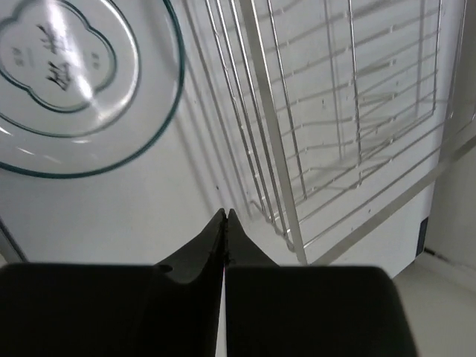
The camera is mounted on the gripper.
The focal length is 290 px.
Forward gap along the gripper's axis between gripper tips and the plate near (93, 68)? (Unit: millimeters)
It's 132 millimetres.
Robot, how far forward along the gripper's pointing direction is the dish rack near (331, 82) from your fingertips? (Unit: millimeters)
About 256 millimetres, forward only.
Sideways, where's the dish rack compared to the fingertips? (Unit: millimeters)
I'd say 124 millimetres right.
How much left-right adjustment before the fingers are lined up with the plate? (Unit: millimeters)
From here, 109 millimetres left.
